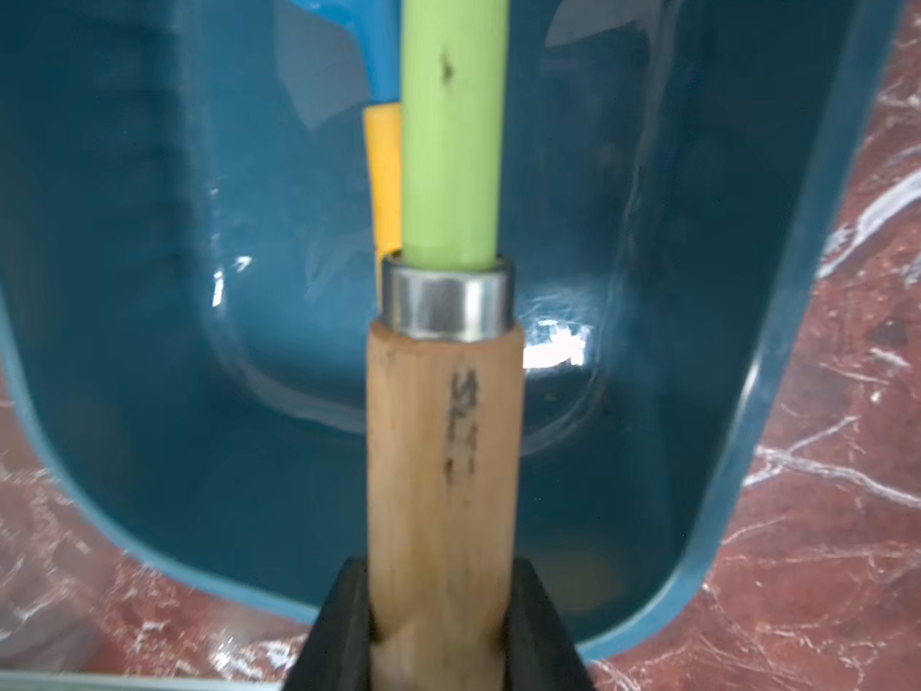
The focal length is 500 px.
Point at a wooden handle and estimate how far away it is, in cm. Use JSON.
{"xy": [443, 391], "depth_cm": 6.2}
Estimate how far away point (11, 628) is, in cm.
30.0
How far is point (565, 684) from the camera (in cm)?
6.4
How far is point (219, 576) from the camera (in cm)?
13.7
